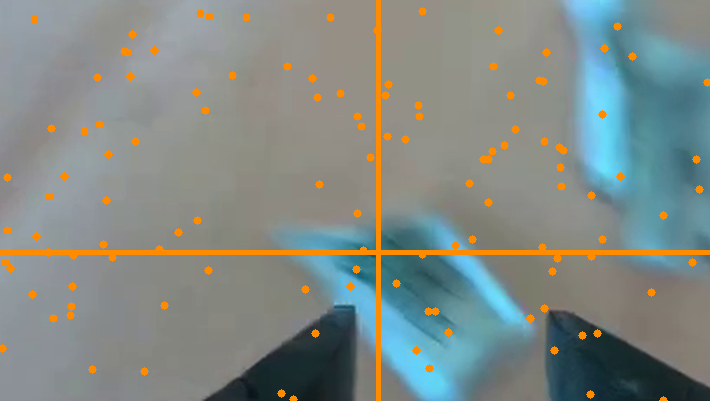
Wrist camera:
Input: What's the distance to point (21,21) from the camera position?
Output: Approximately 15.4 centimeters
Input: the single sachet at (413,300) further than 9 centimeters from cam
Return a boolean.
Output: True
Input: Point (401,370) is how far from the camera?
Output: Approximately 13.7 centimeters
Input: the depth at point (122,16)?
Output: Approximately 15.5 centimeters
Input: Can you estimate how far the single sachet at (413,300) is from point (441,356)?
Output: Approximately 1.5 centimeters
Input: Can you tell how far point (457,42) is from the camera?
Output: Approximately 15.5 centimeters
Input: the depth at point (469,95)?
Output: Approximately 15.2 centimeters
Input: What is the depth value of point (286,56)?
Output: Approximately 15.4 centimeters
